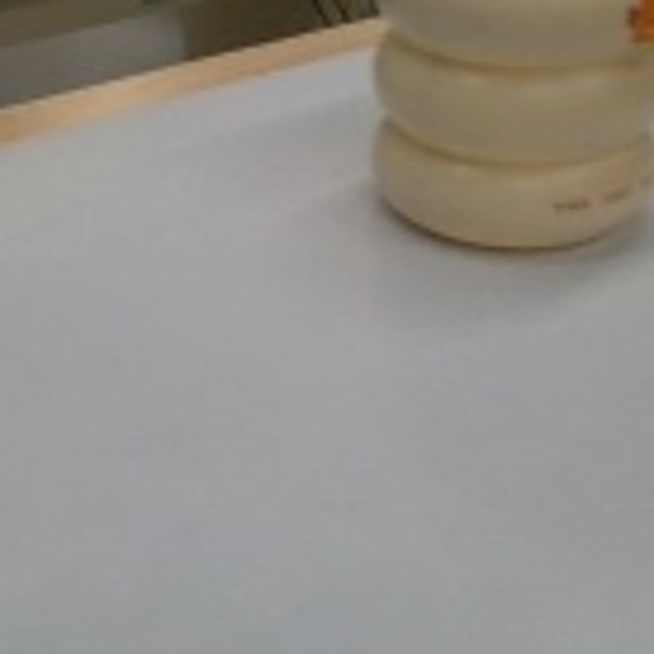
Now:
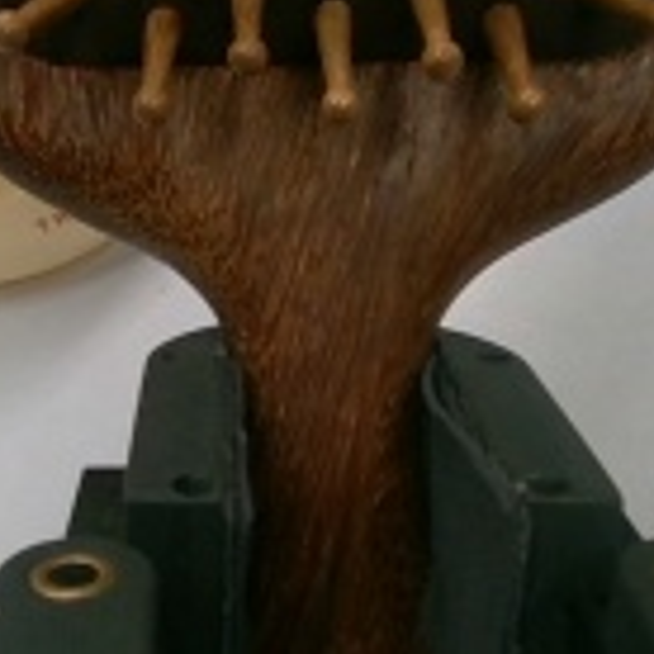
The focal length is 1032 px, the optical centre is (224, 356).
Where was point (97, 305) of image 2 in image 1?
[574, 278]
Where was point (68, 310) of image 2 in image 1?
[549, 277]
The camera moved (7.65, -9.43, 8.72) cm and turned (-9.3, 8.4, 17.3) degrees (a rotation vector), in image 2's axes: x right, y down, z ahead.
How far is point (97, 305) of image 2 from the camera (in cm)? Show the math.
Match in image 1: (574, 278)
Lens distortion: small
Without the rotation = (574, 278) rotated by (9.3, -8.4, -17.3) degrees = (359, 35)
Shift in y = 35 - 305 = -270 px
Pixels from centre = 35 - 356 = -321 px
Depth = (focal length · move down - pixels from centre · move ahead) / shift = (1032 · (-9.43) - (-321) · 8.72) / (-270) = (-9731.76 - (-2799.12)) / (-270) = -6932.64 / (-270) = 25.7 cm
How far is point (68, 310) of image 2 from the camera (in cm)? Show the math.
Match in image 1: (549, 277)
Lens distortion: small
Without the rotation = (549, 277) rotated by (9.3, -8.4, -17.3) degrees = (336, 41)
Shift in y = 41 - 310 = -269 px
Pixels from centre = 41 - 356 = -315 px
Depth = (focal length · move down - pixels from centre · move ahead) / shift = (1032 · (-9.43) - (-315) · 8.72) / (-269) = (-9731.76 - (-2746.8)) / (-269) = -6984.96 / (-269) = 26.0 cm
